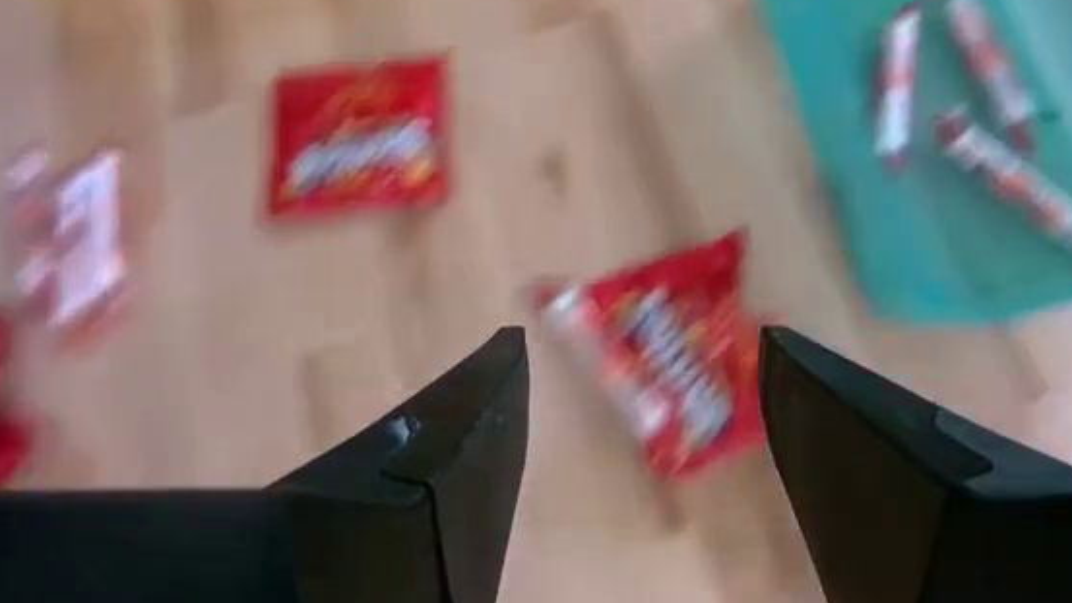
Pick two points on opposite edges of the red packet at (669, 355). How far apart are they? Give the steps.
Actual size ≈ 8.2 cm
Endpoints: (640, 264), (705, 467)
Apparent size = √((705 - 640)² + (467 - 264)²) = 213 px
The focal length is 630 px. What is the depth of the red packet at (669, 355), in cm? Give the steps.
Depth = focal length · actual size / apparent size = 630 · 8.2 / 213 = 24.3 cm
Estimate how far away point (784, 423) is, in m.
0.099
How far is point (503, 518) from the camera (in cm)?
8.5
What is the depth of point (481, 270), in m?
0.264
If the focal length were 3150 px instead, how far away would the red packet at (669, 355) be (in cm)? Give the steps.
Depth = focal length · actual size / apparent size = 3150 · 8.2 / 213 = 121.3 cm
